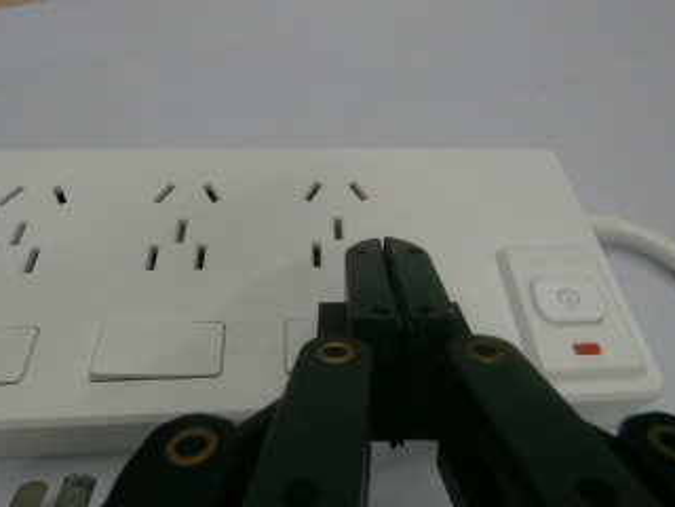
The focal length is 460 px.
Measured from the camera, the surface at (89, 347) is 10.6 centimeters away.
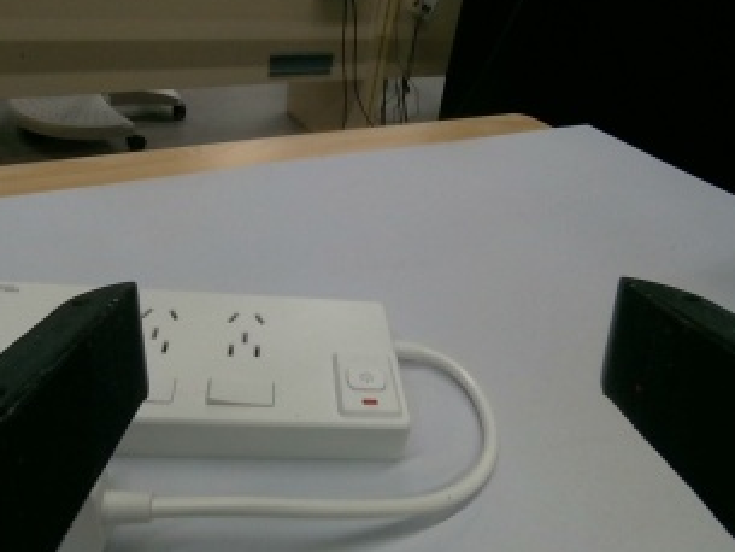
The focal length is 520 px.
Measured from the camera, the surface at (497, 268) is 39.5 centimeters away.
